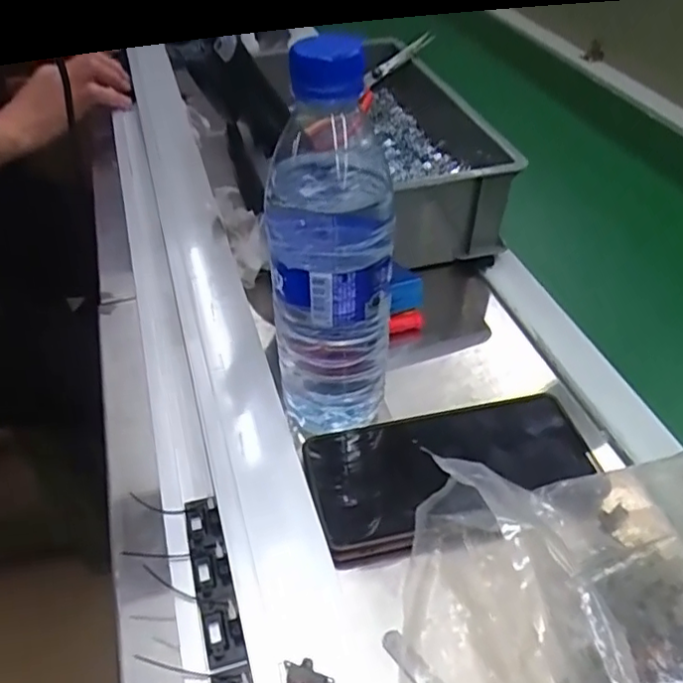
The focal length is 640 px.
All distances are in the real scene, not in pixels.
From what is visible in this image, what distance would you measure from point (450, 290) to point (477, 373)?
0.363 feet

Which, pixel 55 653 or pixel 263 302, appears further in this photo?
pixel 55 653

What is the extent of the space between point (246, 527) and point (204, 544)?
1.382 feet

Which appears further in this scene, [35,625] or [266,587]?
[35,625]

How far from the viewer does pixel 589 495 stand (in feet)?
1.079

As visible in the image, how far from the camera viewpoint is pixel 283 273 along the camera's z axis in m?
0.330

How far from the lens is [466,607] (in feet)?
1.035

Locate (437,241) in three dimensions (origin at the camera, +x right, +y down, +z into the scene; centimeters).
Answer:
(7.7, -8.0, 51.9)

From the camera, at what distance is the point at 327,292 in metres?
0.324

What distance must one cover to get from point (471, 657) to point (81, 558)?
3.426ft

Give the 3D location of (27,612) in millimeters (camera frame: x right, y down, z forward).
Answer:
(-598, 515, 1226)

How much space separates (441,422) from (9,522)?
1.039m

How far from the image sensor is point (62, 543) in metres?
1.154

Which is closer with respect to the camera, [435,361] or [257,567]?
[435,361]

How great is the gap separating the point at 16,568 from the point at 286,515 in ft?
2.434

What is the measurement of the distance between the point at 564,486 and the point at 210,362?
0.353 m

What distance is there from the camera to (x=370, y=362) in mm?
379

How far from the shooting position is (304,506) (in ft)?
2.372

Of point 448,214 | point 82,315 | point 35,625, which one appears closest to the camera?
point 448,214

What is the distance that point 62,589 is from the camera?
1.208 metres

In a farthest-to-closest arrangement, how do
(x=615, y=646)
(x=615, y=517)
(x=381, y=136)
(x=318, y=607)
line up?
(x=318, y=607) → (x=381, y=136) → (x=615, y=517) → (x=615, y=646)

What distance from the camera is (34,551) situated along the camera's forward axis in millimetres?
1167

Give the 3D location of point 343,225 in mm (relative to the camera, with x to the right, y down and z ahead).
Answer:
(1, -59, 330)
